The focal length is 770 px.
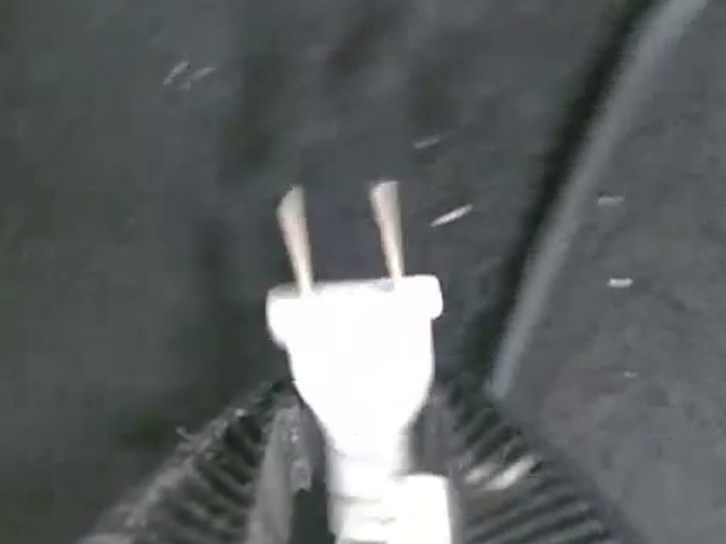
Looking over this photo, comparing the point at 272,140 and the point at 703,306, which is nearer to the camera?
the point at 272,140

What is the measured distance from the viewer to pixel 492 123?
0.129 metres

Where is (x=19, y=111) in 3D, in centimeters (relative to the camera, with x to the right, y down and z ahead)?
(-5.0, -2.4, 11.7)

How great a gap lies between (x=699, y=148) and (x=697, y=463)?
65 mm

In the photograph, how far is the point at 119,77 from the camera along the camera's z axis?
4.64 inches

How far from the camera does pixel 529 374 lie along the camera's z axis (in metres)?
0.143

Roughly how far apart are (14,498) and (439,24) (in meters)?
0.106

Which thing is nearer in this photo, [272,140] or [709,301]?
[272,140]

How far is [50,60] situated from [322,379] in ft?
0.201

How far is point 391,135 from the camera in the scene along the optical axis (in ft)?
0.416

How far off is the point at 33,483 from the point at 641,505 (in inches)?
4.56

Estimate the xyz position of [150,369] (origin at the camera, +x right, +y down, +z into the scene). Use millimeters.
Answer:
(-36, 16, 131)

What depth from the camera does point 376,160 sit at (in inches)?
5.02

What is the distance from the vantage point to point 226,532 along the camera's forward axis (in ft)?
0.301

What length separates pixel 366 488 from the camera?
12.1cm

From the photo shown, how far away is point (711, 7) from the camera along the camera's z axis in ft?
0.421

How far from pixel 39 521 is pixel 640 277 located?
11.5cm

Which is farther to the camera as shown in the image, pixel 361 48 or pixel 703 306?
pixel 703 306

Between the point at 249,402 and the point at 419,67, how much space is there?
0.193 ft

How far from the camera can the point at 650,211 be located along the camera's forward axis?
0.450 feet

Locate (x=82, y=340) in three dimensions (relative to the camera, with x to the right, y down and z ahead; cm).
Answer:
(-4.6, 1.1, 12.8)
